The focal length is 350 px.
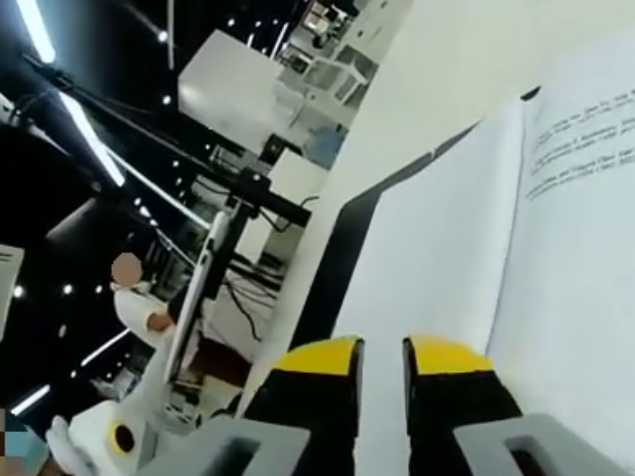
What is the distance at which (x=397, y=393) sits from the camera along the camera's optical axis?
0.188 metres

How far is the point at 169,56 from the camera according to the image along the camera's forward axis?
377.8cm

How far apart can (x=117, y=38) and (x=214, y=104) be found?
162.6 centimetres

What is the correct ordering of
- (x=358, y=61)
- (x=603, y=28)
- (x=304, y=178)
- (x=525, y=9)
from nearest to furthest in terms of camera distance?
(x=603, y=28) → (x=525, y=9) → (x=304, y=178) → (x=358, y=61)

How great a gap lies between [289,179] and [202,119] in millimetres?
3151

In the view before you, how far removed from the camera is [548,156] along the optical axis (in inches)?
5.64

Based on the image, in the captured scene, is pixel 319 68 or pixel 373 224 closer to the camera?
pixel 373 224

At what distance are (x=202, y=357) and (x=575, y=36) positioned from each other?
2.181m

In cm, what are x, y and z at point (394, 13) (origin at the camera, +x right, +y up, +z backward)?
(50.5, 159.3, -205.7)

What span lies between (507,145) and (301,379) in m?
0.181

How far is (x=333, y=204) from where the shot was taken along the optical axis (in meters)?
0.523

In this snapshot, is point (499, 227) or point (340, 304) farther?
point (340, 304)

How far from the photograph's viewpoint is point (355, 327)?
281 millimetres

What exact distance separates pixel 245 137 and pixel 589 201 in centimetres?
468.0

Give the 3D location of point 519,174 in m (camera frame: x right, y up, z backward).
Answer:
(0.109, 0.032, -0.163)

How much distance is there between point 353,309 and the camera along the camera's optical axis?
0.975ft

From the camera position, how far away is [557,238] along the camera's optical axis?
0.123m

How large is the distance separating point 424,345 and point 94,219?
5.857 feet

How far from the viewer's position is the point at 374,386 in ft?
0.695

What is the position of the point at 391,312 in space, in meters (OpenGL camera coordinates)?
(0.051, -0.054, -0.238)

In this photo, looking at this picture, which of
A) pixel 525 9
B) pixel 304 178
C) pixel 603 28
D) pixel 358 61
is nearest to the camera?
pixel 603 28

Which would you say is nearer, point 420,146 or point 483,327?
point 483,327

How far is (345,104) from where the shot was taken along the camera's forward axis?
128.86 inches
